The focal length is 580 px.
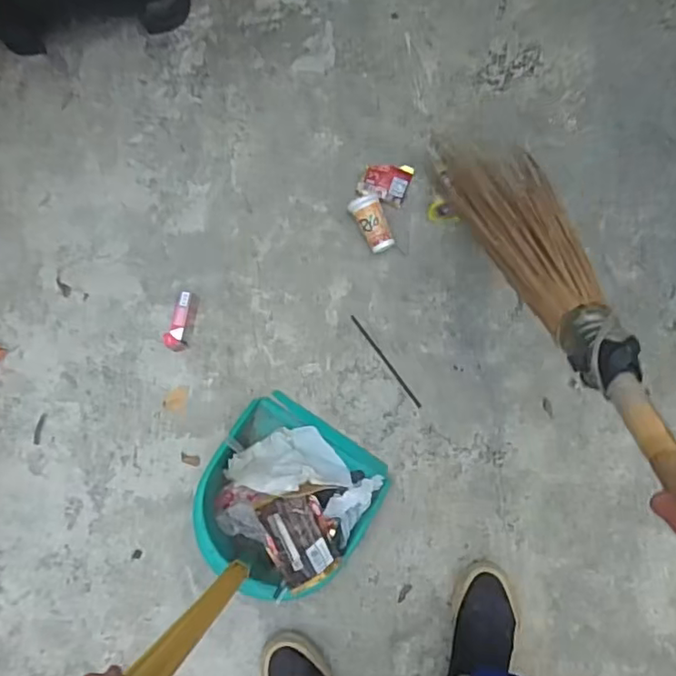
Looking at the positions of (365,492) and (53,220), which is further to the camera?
(53,220)

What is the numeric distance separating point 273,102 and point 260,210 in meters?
0.216

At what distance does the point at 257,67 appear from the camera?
1.109 metres

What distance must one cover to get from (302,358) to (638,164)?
2.341 feet

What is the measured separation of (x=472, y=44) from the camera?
1.110 m

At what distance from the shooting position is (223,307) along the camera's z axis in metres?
1.029

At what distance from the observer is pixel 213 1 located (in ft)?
3.746

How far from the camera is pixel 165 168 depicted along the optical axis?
1.086 meters

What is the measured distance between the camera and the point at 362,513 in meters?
0.942

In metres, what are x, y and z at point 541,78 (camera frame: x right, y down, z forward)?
(0.387, -0.492, 1.096)

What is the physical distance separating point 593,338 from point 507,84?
68.5 cm

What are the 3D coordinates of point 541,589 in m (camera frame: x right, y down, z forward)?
(0.329, 0.406, 0.936)

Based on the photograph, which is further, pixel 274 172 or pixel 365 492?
pixel 274 172

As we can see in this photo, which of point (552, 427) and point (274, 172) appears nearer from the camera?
point (552, 427)

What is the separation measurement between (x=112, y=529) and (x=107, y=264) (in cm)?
46.7

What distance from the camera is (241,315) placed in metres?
1.027

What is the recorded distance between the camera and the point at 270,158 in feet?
3.555

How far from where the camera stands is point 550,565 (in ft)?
3.099

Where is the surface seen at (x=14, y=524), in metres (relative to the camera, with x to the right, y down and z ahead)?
(-0.564, 0.325, 1.006)

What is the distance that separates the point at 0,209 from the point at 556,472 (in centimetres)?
110.5

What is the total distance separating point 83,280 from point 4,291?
149mm
